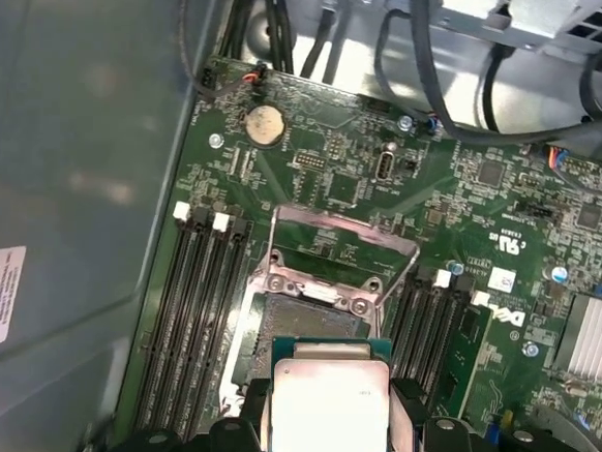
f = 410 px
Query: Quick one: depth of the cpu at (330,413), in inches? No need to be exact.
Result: 6 inches.
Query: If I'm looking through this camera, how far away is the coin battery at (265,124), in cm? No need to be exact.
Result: 22 centimetres.
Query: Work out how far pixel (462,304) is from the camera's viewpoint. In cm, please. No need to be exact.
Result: 21 centimetres.
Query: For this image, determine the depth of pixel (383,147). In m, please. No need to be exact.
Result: 0.22 metres.
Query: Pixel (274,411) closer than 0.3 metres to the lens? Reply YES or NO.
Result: YES.
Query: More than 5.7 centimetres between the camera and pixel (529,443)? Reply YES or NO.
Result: YES.
